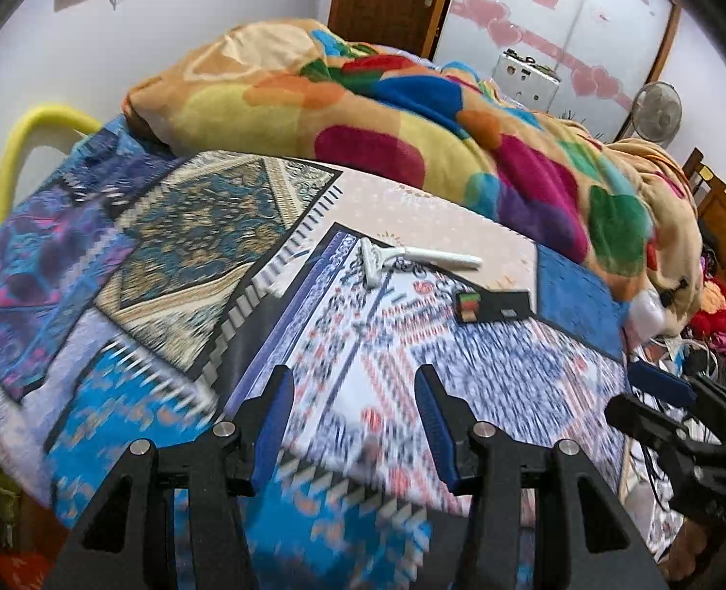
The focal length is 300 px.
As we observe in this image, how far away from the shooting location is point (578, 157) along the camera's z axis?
1.120 feet

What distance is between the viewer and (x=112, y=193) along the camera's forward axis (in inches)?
8.07

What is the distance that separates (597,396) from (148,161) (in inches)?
21.60

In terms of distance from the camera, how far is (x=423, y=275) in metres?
0.231

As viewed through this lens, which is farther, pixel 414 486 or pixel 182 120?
pixel 182 120

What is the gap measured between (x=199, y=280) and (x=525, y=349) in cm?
25.6

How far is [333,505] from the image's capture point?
0.132 metres

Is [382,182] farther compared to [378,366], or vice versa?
[382,182]

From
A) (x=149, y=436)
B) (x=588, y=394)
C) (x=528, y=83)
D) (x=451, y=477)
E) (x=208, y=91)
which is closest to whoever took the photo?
(x=451, y=477)

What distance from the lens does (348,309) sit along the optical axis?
0.666ft

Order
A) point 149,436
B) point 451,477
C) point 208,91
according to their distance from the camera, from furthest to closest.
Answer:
1. point 208,91
2. point 149,436
3. point 451,477

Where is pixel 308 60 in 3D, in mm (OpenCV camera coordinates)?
(-90, -403, 387)

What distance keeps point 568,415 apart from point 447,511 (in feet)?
0.414

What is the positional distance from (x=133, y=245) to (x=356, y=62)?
522mm

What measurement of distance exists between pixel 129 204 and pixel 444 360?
1.052 ft

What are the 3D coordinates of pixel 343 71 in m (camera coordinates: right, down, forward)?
(-0.033, -0.411, 0.435)

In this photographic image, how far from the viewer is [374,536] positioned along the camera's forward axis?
0.407 feet

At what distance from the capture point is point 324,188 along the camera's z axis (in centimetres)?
27.4

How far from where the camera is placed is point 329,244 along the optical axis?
0.763ft

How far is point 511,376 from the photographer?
0.193m

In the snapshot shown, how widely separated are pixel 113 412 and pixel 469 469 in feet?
0.662

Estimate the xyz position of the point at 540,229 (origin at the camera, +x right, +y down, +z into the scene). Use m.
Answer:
(0.225, -0.084, 0.323)

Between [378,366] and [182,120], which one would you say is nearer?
[378,366]
